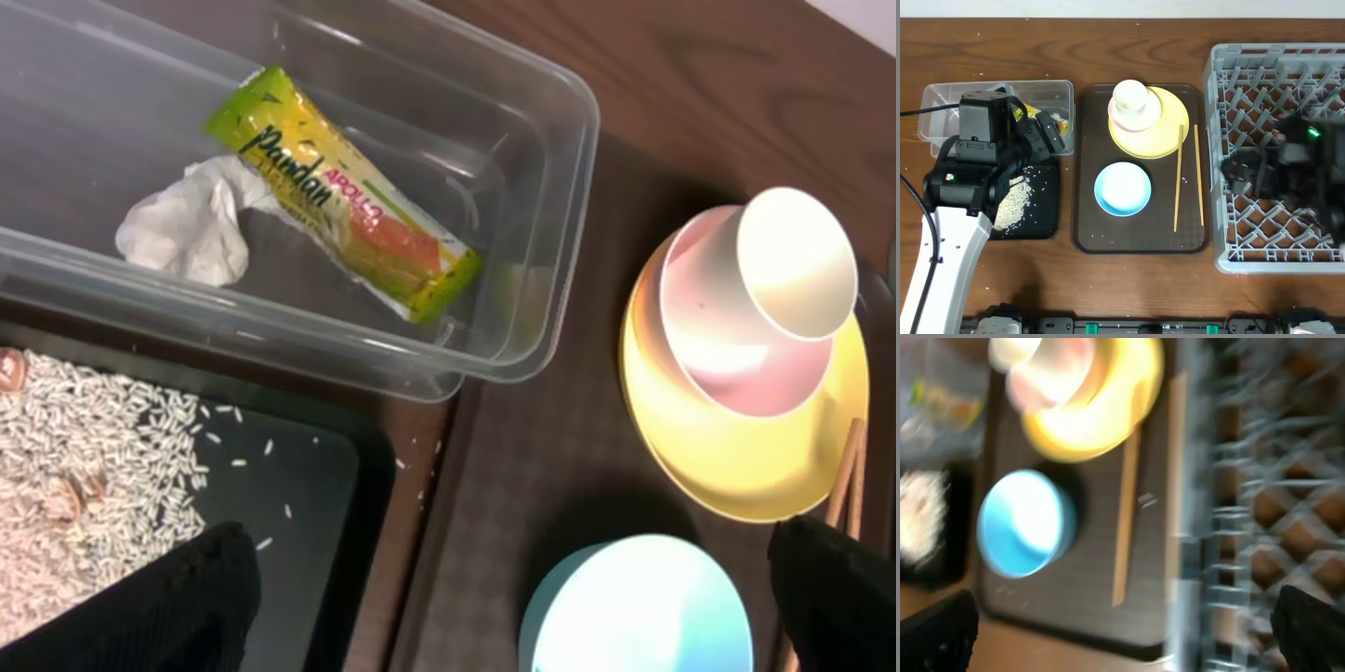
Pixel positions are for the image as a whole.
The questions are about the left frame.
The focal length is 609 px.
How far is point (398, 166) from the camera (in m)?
0.32
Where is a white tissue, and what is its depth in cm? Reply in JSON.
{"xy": [189, 221], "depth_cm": 25.1}
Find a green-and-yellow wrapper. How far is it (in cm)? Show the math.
Location: (342, 196)
Opposite edges: (234, 94), (451, 299)
Size in pixels = sqrt((451 - 234)^2 + (299 - 94)^2) = 299 px
True size ≈ 13.3 cm
Distance from the camera = focal length * true size / size in pixels = 609 * 13.3 / 299 = 27.1 cm
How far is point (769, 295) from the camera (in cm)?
29.5
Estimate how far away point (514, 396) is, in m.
0.33
